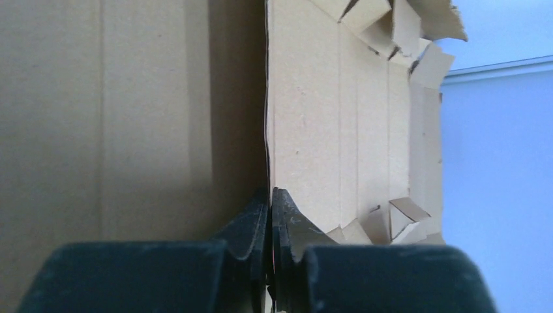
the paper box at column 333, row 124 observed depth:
22.4 cm.
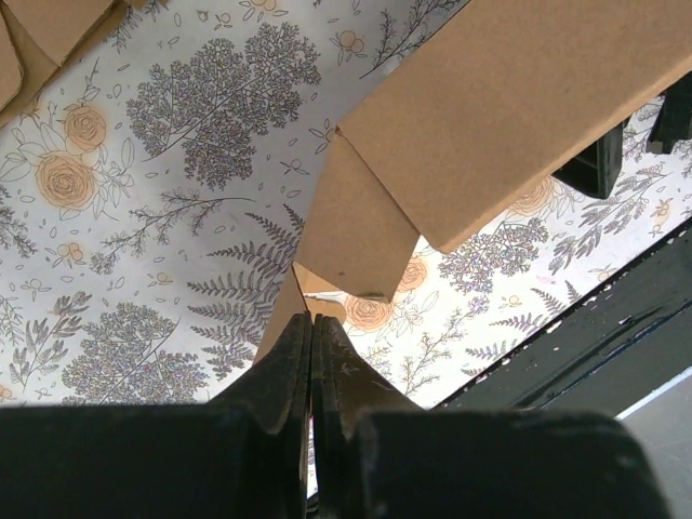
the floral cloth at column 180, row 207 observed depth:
32.5 cm.
